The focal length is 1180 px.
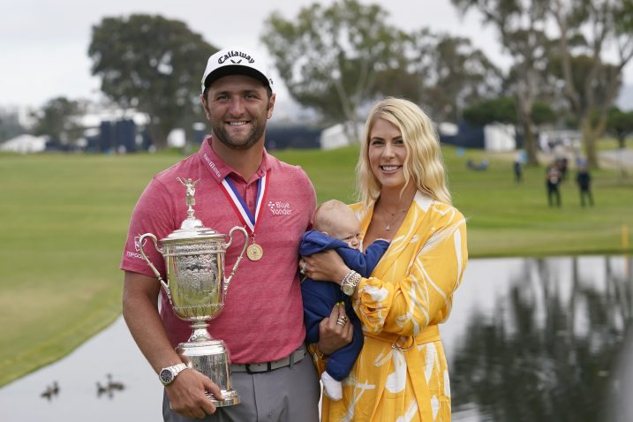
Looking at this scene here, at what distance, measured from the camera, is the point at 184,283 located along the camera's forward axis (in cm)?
417

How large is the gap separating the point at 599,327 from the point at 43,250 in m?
15.1

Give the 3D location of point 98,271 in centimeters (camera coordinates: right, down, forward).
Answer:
(-381, 106, 2055)

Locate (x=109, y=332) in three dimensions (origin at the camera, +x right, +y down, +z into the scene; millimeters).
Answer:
(-2371, 1393, 13508)

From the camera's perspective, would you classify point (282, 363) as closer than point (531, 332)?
Yes

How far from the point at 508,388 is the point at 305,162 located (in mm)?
69741

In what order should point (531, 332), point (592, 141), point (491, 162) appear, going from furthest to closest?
1. point (491, 162)
2. point (592, 141)
3. point (531, 332)

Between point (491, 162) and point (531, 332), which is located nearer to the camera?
point (531, 332)

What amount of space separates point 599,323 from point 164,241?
9.89m

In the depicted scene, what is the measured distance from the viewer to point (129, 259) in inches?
171

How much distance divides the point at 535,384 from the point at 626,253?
47.1 ft

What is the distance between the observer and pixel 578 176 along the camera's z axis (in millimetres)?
41156

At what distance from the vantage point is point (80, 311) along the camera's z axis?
15562mm

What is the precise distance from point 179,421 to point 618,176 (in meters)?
59.4

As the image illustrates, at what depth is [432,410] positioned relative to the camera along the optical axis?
15.1 feet

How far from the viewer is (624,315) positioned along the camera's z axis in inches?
545

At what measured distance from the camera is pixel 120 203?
42625 mm

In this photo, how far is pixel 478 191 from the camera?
51.4 metres

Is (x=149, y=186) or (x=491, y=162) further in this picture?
(x=491, y=162)

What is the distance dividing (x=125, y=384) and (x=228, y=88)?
611 cm

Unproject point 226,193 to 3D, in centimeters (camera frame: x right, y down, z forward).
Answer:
(-34, -7, 446)

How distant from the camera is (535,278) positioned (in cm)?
1855

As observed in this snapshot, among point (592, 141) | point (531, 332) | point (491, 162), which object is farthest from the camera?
point (491, 162)
